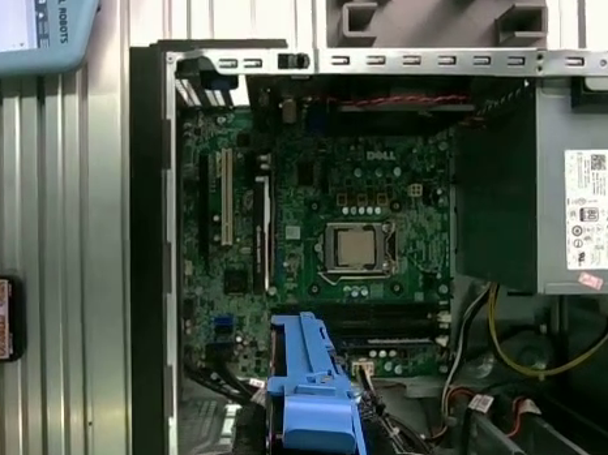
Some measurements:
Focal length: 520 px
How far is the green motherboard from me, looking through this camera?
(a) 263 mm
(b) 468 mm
(b) 468 mm

